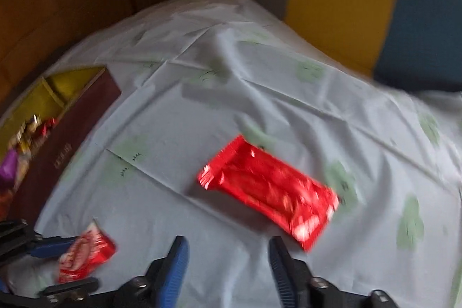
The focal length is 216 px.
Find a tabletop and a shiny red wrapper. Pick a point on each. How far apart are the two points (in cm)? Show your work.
Tabletop: pixel (373, 255), depth ≈ 15.6 cm
Shiny red wrapper: pixel (268, 191), depth ≈ 17.8 cm
Difference across the image ≈ 11.4 cm
Depth difference = 17.8 − 15.6 = 2.2 cm
Total distance = √(difference across the image² + depth difference²) = √(11.4² + 2.2²) = 11.6 cm
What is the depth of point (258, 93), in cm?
24.2
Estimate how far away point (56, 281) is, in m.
0.153
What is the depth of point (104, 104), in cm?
25.4
